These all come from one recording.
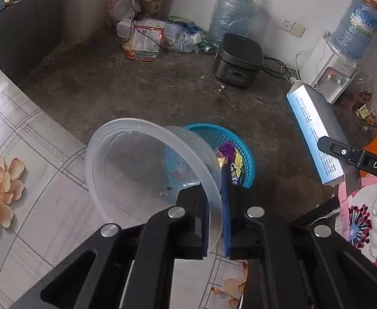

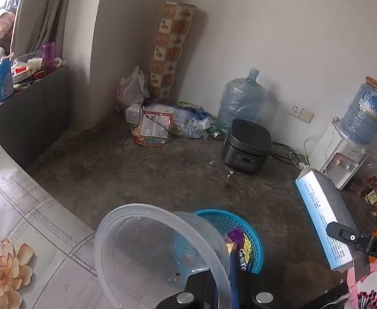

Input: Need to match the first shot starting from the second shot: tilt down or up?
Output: down
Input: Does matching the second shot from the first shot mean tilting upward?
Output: yes
